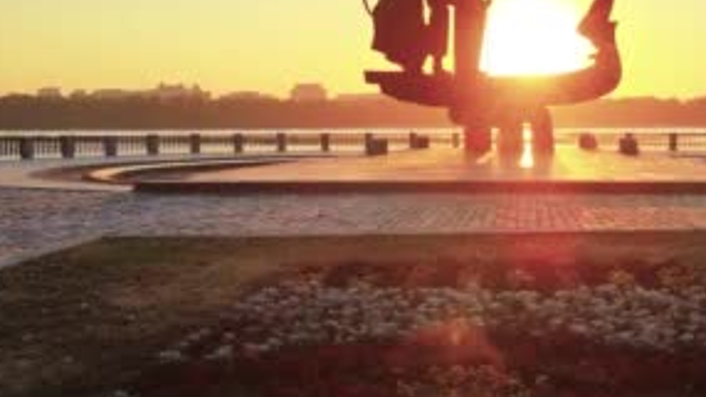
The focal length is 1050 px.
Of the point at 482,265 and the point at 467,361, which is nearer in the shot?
the point at 467,361

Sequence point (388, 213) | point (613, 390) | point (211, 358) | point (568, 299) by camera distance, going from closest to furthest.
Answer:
point (613, 390) < point (211, 358) < point (568, 299) < point (388, 213)

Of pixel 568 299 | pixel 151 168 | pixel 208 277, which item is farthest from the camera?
pixel 151 168

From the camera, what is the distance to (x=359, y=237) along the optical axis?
13.5 m

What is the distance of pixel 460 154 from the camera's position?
27756 mm

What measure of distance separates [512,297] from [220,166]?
23.1m

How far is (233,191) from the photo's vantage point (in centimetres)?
2175

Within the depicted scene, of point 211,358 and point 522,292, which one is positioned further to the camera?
point 522,292

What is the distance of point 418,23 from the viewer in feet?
82.7

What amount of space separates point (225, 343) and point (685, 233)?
7.67m

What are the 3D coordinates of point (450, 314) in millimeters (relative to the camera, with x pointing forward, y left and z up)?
(8541, -798, -945)

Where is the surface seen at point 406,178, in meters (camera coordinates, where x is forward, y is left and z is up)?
(21.12, -1.08, 0.40)

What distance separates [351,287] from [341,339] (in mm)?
2052

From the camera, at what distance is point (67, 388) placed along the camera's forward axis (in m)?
6.78

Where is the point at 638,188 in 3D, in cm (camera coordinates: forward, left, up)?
(1970, -548, 18)

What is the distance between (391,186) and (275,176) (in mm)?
3317

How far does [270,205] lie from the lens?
19196 millimetres

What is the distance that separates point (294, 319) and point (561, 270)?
10.5ft

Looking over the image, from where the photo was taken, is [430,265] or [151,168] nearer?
[430,265]

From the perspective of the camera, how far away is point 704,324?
309 inches

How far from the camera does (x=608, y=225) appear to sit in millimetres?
14593

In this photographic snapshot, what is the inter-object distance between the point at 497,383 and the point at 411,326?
181 centimetres

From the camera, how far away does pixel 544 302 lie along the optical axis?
884 centimetres
